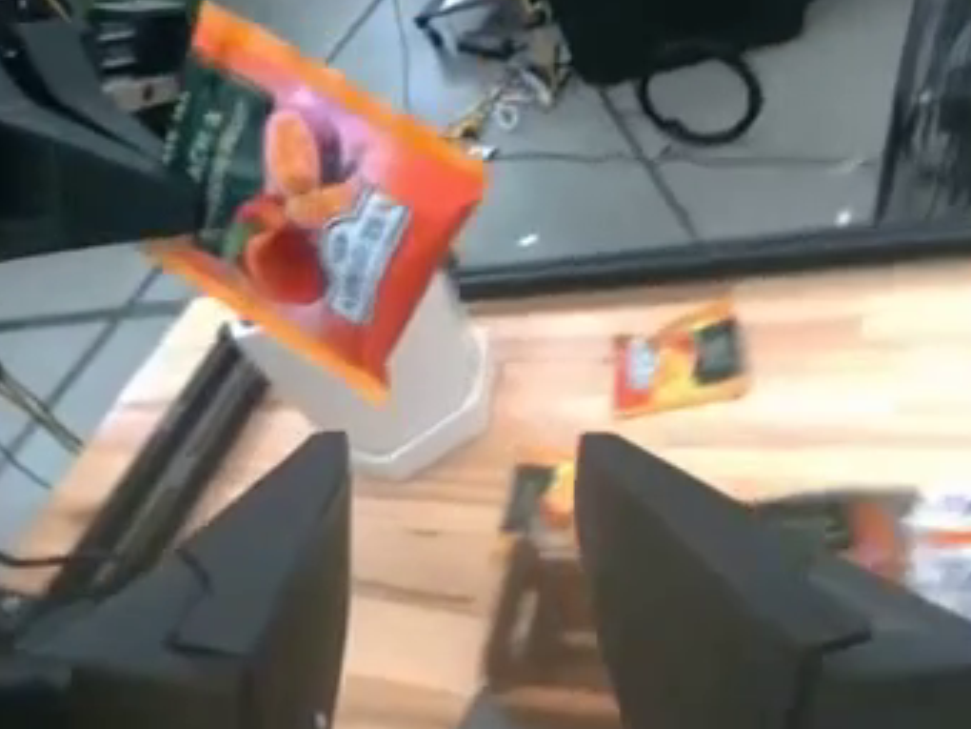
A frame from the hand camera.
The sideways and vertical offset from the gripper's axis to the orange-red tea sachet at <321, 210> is 2.5cm left and 0.5cm up.
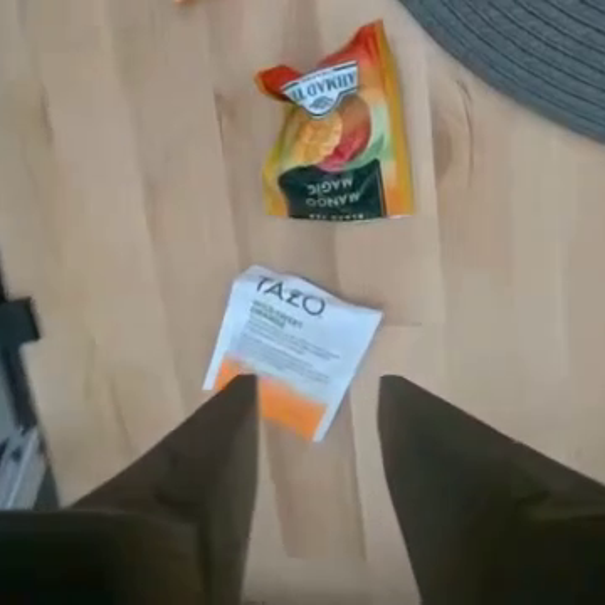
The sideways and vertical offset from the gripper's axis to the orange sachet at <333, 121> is 1.4cm right and 4.8cm up.
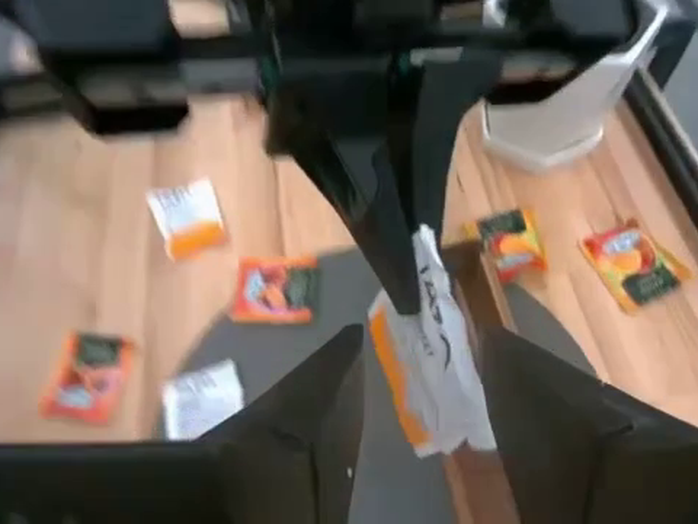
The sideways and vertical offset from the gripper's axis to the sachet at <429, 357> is 0.4cm right and 2.3cm down.
